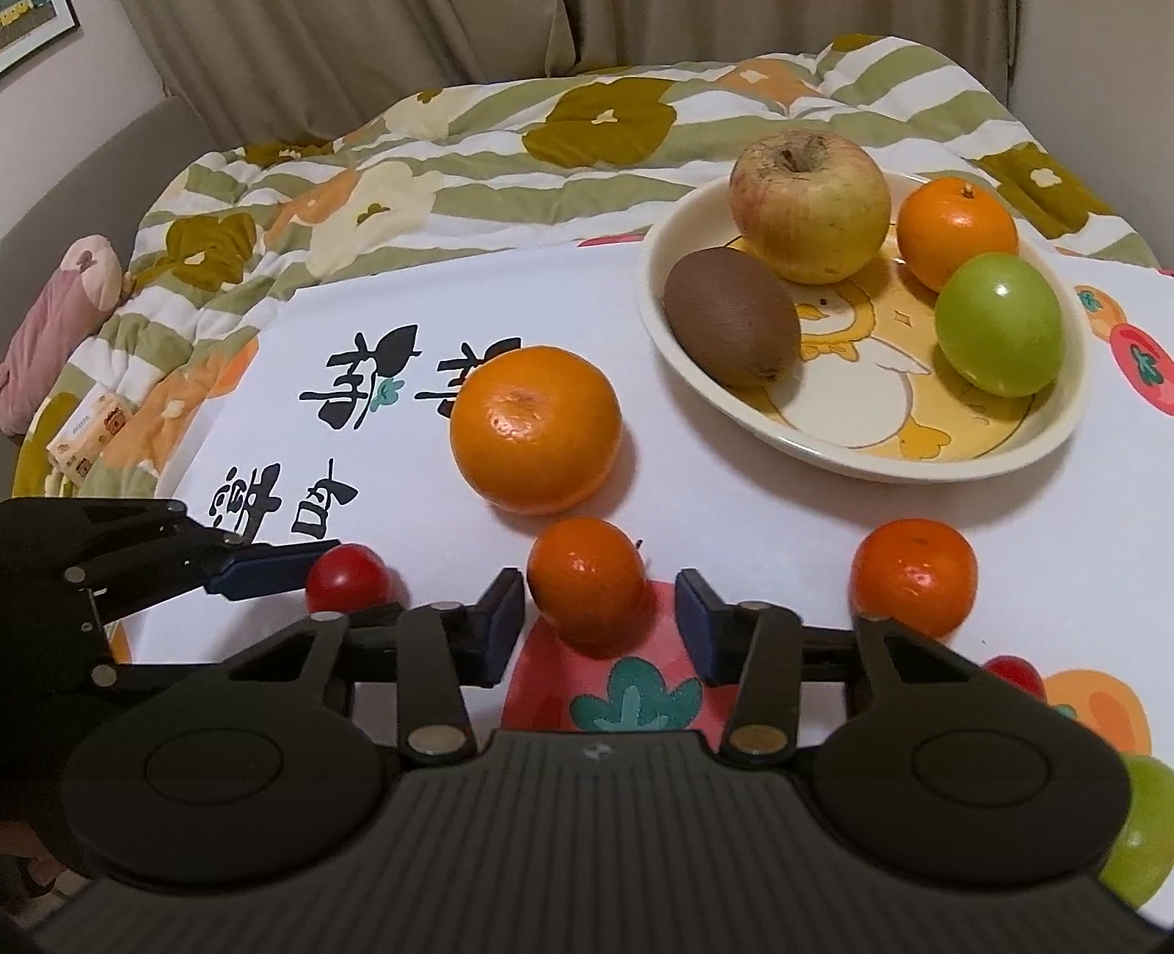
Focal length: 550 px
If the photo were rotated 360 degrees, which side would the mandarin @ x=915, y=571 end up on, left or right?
Right.

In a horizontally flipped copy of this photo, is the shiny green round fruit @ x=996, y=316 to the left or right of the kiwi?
Left.

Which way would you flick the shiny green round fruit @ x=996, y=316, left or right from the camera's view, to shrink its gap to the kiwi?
Left.

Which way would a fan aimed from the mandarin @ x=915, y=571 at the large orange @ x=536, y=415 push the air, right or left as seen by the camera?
Left.

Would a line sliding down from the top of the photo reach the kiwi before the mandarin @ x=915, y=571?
Yes.

